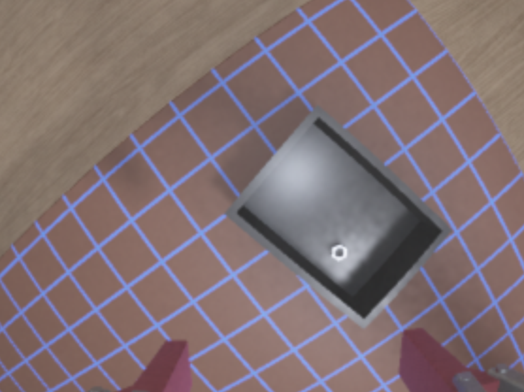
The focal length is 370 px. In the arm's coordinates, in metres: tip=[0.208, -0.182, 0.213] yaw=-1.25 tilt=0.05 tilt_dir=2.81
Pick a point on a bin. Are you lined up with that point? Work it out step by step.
Bin: at (338, 212)
Going straight down, the gripper lands at: (288, 255)
Offset right in the picture ≈ 0.045 m
Offset up in the picture ≈ 0.040 m
Picture right, in the arm's axes = (cos(yaw), sin(yaw)) = (cos(-1.25), sin(-1.25)) = (0.315, -0.949)
Picture up, in the arm's axes = (-sin(yaw), cos(yaw)) = (0.949, 0.315)
Move = offset right × picture right + offset up × picture up = 0.045 × (0.315, -0.949) + 0.040 × (0.949, 0.315) = (0.052, -0.030) m
Goal = tip + move = (0.208, -0.182) + (0.052, -0.030) = (0.260, -0.212) m
Length of the move = √(0.052² + (-0.030)²) = 0.060 m
Lined up (within 0.02 m)? 0.060 ≥ 0.02, so no
